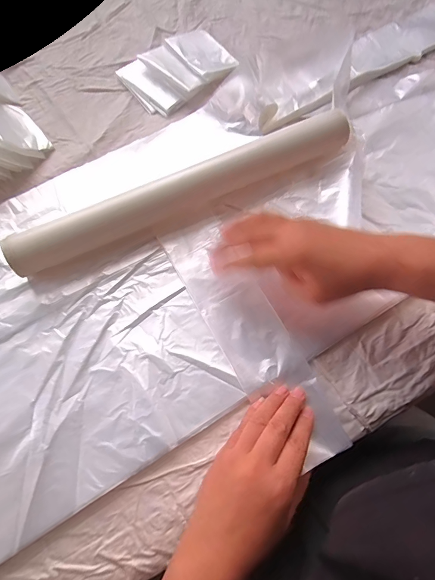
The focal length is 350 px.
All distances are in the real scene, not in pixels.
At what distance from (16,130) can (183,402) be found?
1.177ft

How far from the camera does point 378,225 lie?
0.369 m

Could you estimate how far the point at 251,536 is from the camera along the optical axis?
0.801ft

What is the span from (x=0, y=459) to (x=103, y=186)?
278 millimetres

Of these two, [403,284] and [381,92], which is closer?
[403,284]

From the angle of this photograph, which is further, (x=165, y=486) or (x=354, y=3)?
(x=354, y=3)

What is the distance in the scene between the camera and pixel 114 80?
45.8cm

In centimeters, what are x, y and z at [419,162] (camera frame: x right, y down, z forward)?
(22.2, -14.1, 39.0)

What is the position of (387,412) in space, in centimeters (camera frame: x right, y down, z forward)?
(15.1, 10.9, 31.5)

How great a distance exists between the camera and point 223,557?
0.240 meters

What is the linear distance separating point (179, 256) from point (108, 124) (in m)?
0.207

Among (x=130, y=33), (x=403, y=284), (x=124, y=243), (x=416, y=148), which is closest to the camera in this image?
(x=403, y=284)

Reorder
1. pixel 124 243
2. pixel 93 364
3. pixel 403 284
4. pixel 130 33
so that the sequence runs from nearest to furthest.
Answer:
pixel 403 284 → pixel 93 364 → pixel 124 243 → pixel 130 33

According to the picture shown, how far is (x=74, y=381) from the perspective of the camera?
0.317 meters

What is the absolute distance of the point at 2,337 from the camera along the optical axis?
1.077 ft

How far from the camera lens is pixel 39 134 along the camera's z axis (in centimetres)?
42.2

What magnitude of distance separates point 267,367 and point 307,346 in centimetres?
4.2

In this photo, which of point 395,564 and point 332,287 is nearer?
point 395,564

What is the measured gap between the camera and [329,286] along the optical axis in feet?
0.916

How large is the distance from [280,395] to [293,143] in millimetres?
258

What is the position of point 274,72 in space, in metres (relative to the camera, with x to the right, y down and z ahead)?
(0.065, -0.248, 0.404)

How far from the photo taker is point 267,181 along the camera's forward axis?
37.7 centimetres

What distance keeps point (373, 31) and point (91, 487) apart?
0.616m
